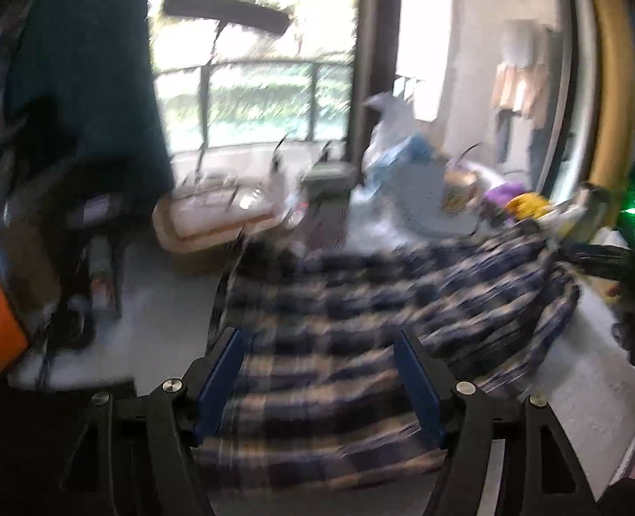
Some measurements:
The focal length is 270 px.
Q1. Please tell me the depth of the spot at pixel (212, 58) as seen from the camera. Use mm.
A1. About 1299 millimeters.

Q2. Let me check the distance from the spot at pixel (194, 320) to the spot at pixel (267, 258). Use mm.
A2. About 101 millimeters.

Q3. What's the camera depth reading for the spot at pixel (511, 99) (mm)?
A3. About 1168 millimeters.

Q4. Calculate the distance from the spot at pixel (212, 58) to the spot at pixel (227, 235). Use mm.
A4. About 1758 millimeters.

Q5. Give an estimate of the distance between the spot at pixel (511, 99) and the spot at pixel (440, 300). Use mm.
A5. About 1819 millimeters.

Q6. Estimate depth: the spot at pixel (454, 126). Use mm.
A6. About 1883 millimeters.

